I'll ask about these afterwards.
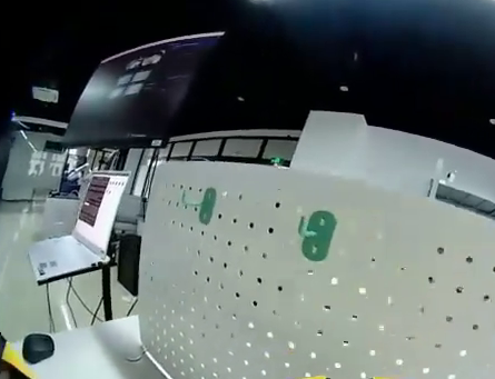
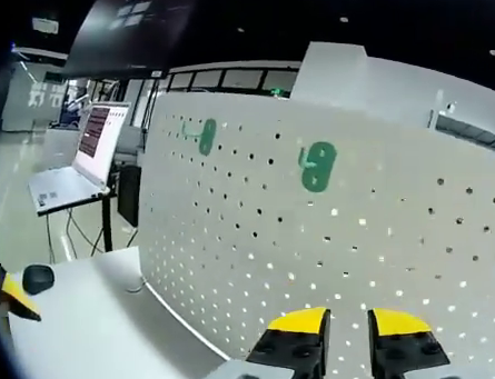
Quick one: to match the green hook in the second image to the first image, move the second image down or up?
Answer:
Down
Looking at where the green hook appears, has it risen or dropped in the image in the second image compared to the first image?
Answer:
Risen
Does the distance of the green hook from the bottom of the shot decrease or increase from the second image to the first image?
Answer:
Decrease
